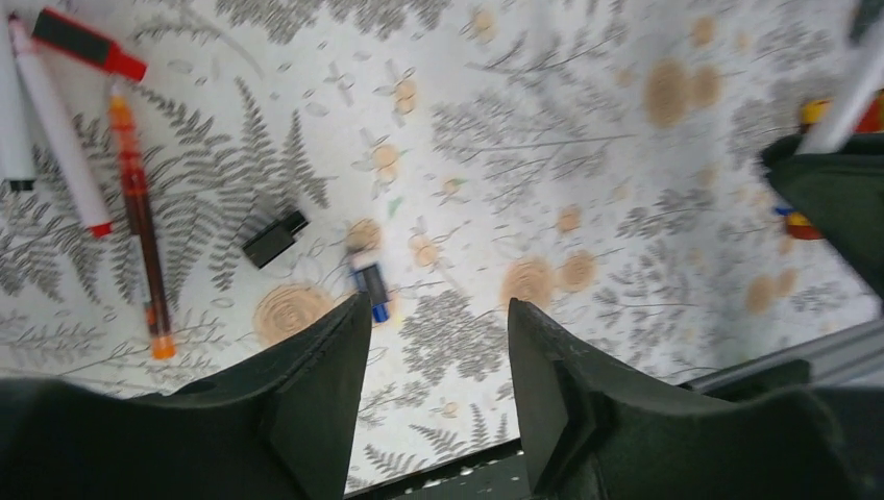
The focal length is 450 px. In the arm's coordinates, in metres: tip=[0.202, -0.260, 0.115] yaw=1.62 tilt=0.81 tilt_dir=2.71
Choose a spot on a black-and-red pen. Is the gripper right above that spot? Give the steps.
Black-and-red pen: at (89, 44)
Going straight down, the gripper lands at: (355, 258)
Gap right in the image ≈ -0.105 m
Gap up in the image ≈ 0.093 m
Image right, in the arm's axes = (cos(yaw), sin(yaw)) = (cos(1.62), sin(1.62)) = (-0.049, 0.999)
Image up, in the arm's axes = (-sin(yaw), cos(yaw)) = (-0.999, -0.049)
Move = gap right × image right + gap up × image up = -0.105 × (-0.049, 0.999) + 0.093 × (-0.999, -0.049) = (-0.088, -0.109) m
Goal = tip + move = (0.202, -0.260) + (-0.088, -0.109) = (0.114, -0.369) m
Distance to move = √((-0.088)² + (-0.109)²) = 0.140 m
Lined up (within 0.02 m)? 0.140 ≥ 0.02, so no
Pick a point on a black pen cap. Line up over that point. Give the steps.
Black pen cap: at (275, 238)
Going straight down, the gripper lands at: (355, 258)
Gap right in the image ≈ -0.041 m
Gap up in the image ≈ 0.014 m
Image right, in the arm's axes = (cos(yaw), sin(yaw)) = (cos(1.62), sin(1.62)) = (-0.049, 0.999)
Image up, in the arm's axes = (-sin(yaw), cos(yaw)) = (-0.999, -0.049)
Move = gap right × image right + gap up × image up = -0.041 × (-0.049, 0.999) + 0.014 × (-0.999, -0.049) = (-0.012, -0.042) m
Goal = tip + move = (0.202, -0.260) + (-0.012, -0.042) = (0.190, -0.302) m
Distance to move = √((-0.012)² + (-0.042)²) = 0.044 m
Lined up to begin with (within 0.02 m)? 0.044 ≥ 0.02, so no
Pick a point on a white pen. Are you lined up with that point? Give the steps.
White pen: at (57, 125)
Going straight down, the gripper lands at: (355, 258)
Gap right in the image ≈ -0.119 m
Gap up in the image ≈ 0.063 m
Image right, in the arm's axes = (cos(yaw), sin(yaw)) = (cos(1.62), sin(1.62)) = (-0.049, 0.999)
Image up, in the arm's axes = (-sin(yaw), cos(yaw)) = (-0.999, -0.049)
Move = gap right × image right + gap up × image up = -0.119 × (-0.049, 0.999) + 0.063 × (-0.999, -0.049) = (-0.057, -0.122) m
Goal = tip + move = (0.202, -0.260) + (-0.057, -0.122) = (0.145, -0.382) m
Distance to move = √((-0.057)² + (-0.122)²) = 0.135 m
Lined up (within 0.02 m)? 0.135 ≥ 0.02, so no
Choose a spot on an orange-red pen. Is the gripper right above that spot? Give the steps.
Orange-red pen: at (141, 224)
Going straight down, the gripper lands at: (355, 258)
Gap right in the image ≈ -0.096 m
Gap up in the image ≈ 0.023 m
Image right, in the arm's axes = (cos(yaw), sin(yaw)) = (cos(1.62), sin(1.62)) = (-0.049, 0.999)
Image up, in the arm's axes = (-sin(yaw), cos(yaw)) = (-0.999, -0.049)
Move = gap right × image right + gap up × image up = -0.096 × (-0.049, 0.999) + 0.023 × (-0.999, -0.049) = (-0.018, -0.097) m
Goal = tip + move = (0.202, -0.260) + (-0.018, -0.097) = (0.184, -0.357) m
Distance to move = √((-0.018)² + (-0.097)²) = 0.099 m
Lined up (within 0.02 m)? 0.099 ≥ 0.02, so no
